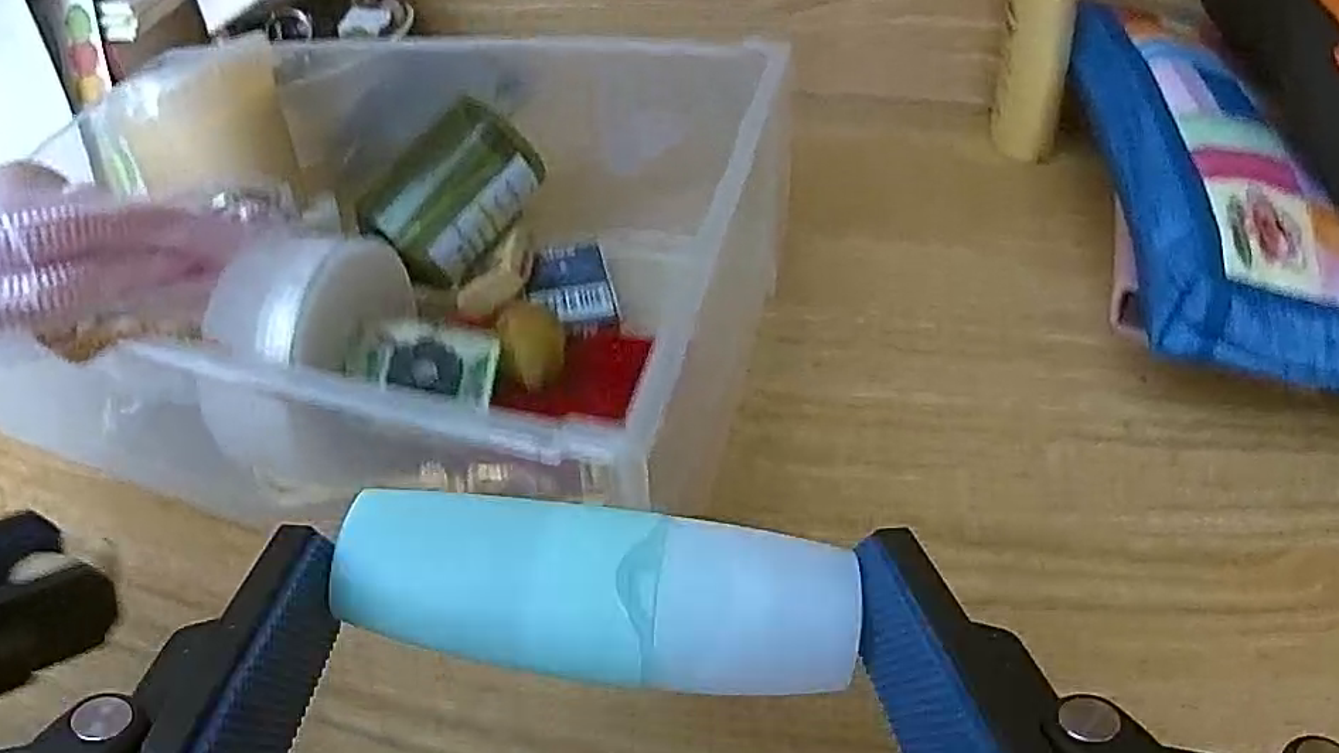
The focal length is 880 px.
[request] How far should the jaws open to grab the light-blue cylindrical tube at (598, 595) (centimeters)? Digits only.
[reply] 2.3
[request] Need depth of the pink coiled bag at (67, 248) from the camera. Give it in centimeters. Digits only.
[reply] 16.7
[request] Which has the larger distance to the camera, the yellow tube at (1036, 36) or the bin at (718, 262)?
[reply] yellow tube
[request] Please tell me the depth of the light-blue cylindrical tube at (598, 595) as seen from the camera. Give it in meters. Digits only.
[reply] 0.107
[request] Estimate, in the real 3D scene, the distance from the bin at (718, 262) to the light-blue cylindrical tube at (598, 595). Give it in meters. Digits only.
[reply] 0.088
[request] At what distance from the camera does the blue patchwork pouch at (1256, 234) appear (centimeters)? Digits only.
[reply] 19.0
